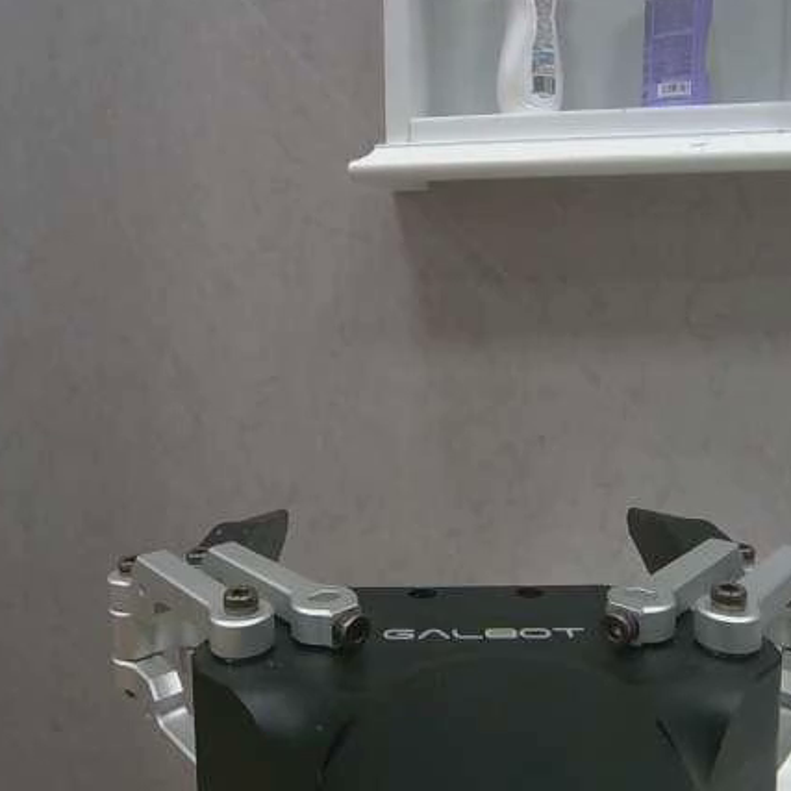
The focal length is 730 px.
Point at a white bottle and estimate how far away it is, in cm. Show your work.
Position in the image: (528, 6)
Endpoints: (504, 7), (556, 7)
Size in pixels = 556 - 504 = 52 px
Real size ≈ 3.5 cm
Distance from the camera = focal length × real size / size in pixels = 730 × 3.5 / 52 = 49.1 cm
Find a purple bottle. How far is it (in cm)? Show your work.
Position in the image: (678, 13)
Endpoints: (644, 14), (709, 17)
Size in pixels = √((709 - 644)² + (17 - 14)²) = 65 px
Real size ≈ 4.2 cm
Distance from the camera = focal length × real size / size in pixels = 730 × 4.2 / 65 = 47.2 cm
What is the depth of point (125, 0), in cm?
61.6
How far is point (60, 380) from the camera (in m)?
0.68
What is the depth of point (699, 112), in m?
0.45
